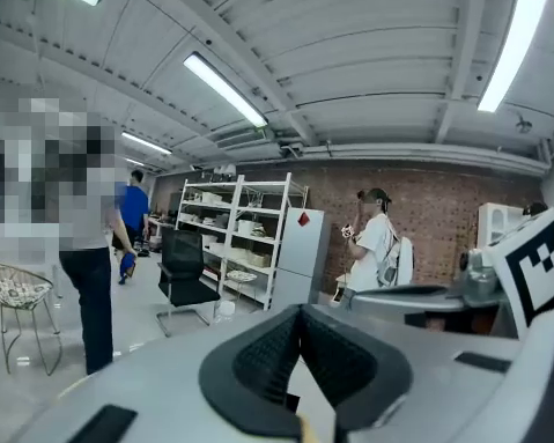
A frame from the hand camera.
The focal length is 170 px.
### Please estimate how far the surface at (271,201) lies from the surface at (398,194). Use m. Roughly is fine. Just the number.
2.1

### What's the range from the camera to the surface at (361,130)? Use m. Roughly is fine. Just the number.
2.2

### what's the gap in depth from the surface at (398,194) to the surface at (207,126)
Use m. Roughly is fine. Just the number.
0.9

### By what amount is the surface at (196,146) deeper than the surface at (265,82)? Use m. Roughly is fine. Just the number.
2.3

### Give the depth of the surface at (271,201) relative to the camera. Use m. Roughly is fine. Just the number.
3.1

### Calculate the distance from the surface at (265,82) to the surface at (196,146). Use m. Roughly is fine. Just the number.
3.0

### Can you estimate how far the surface at (207,126) is from the surface at (361,130)? Use m. Roughly is fine. Just the number.
2.7

